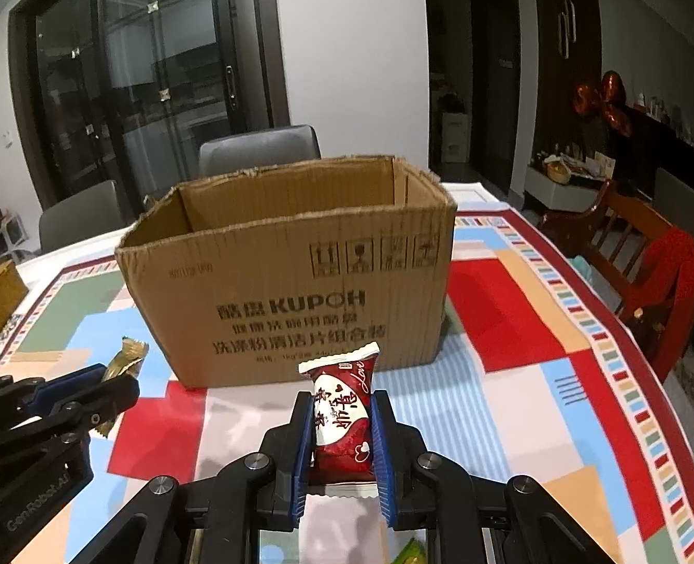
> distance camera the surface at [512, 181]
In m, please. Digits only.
2.43
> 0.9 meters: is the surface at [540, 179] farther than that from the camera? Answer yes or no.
Yes
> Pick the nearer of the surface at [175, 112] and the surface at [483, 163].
surface at [175, 112]
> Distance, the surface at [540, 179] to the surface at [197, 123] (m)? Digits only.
2.19
